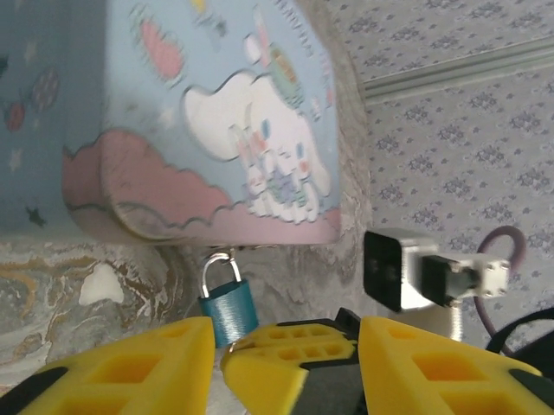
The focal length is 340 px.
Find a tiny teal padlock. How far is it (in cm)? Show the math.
Pixel: (228, 303)
Edge pixels: (201, 307), (249, 287)
Size in the image = sqrt((249 - 201)^2 + (307 - 287)^2) = 52 px
Physical size: about 2.4 cm
Depth = focal length * physical size / size in the image = 340 * 2.4 / 52 = 15.7 cm
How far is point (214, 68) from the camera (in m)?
0.108
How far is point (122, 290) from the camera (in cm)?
15.7
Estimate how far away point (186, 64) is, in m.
0.097
